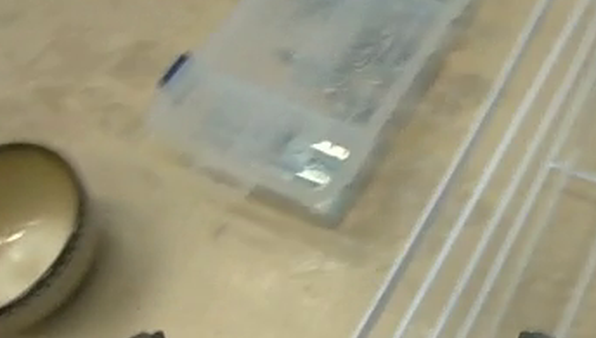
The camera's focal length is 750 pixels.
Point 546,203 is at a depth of 0.410 metres.
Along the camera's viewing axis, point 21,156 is 0.450 metres out.
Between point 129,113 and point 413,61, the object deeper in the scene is point 129,113.
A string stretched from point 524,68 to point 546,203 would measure 0.100 metres.
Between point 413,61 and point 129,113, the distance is 0.203 metres.
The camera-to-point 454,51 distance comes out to 0.486 metres.
